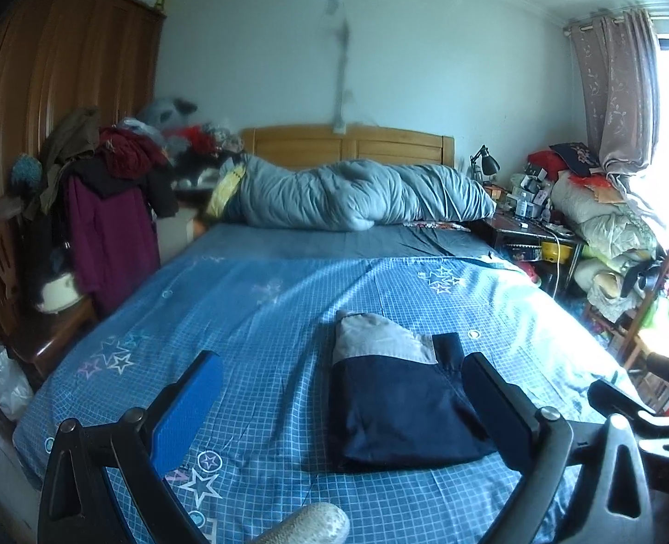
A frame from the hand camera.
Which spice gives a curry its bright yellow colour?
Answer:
Turmeric
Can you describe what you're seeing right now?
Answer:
I see a cluttered bedroom with a large bed under a blue checked sheet, a folded dark garment lying on it, a rolled-up quilt by the headboard, and piles of clothes on both sides.
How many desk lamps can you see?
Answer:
Just one
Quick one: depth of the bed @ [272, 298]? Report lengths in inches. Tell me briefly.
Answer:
I'd say 30 inches.
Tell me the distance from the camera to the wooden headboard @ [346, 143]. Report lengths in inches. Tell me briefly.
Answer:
69 inches.
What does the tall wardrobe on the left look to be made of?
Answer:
Brown wood
